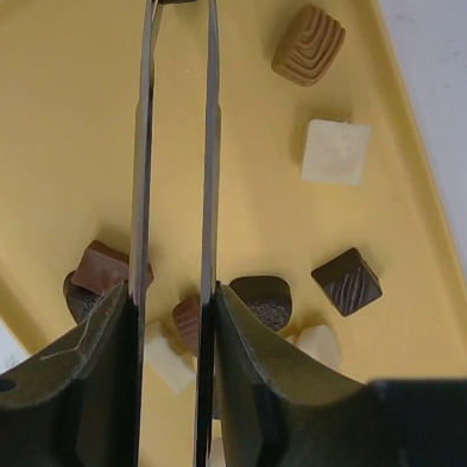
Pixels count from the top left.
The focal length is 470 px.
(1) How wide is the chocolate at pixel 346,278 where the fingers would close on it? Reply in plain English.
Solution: Around 0.024 meters across.
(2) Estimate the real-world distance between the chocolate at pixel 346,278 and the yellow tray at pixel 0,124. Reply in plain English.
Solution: I get 0.181 meters.
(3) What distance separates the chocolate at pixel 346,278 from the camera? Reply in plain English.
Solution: Roughly 0.230 meters from the viewpoint.
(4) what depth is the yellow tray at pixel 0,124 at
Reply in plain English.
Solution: 0.213 meters or so.
